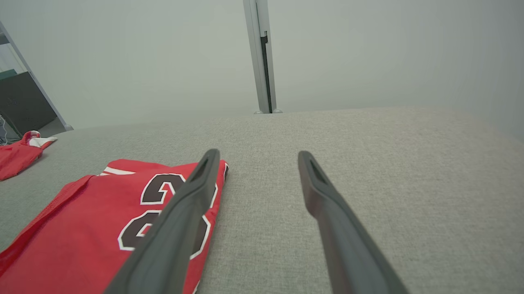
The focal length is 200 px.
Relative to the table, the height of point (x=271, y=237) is 0.0 cm.
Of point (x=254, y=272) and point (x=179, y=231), point (x=254, y=272) is lower.
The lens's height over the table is 17.9 cm.
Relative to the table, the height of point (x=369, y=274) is 11.8 cm.
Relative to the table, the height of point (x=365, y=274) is 11.8 cm.
